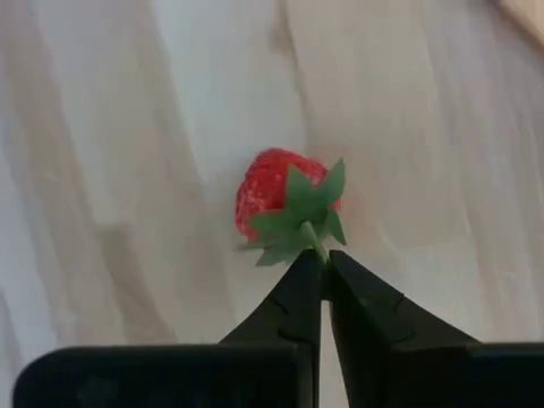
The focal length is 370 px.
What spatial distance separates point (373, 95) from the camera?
12.5 centimetres

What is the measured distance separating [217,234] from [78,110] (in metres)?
0.069

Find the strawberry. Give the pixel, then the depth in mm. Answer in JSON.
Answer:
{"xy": [272, 194], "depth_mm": 118}

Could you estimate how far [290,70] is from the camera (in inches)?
5.05

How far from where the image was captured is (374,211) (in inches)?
4.99

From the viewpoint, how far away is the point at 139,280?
0.141 m

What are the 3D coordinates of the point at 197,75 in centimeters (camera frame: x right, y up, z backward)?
(-2.6, 4.6, -13.3)

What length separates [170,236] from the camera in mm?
138

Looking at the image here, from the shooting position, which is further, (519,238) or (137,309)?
(137,309)

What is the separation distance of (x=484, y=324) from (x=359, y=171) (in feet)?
0.227

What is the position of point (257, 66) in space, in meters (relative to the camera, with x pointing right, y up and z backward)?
(-0.005, 0.048, -0.130)

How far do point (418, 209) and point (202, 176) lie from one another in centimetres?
7.7

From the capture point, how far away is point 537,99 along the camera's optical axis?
11.7 cm

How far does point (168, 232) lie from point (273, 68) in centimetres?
7.0

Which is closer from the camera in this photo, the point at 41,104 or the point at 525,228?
the point at 525,228

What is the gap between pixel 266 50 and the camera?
0.424 ft

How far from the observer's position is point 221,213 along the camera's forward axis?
135 millimetres

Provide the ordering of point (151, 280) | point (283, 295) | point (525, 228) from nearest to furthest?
point (283, 295) < point (525, 228) < point (151, 280)
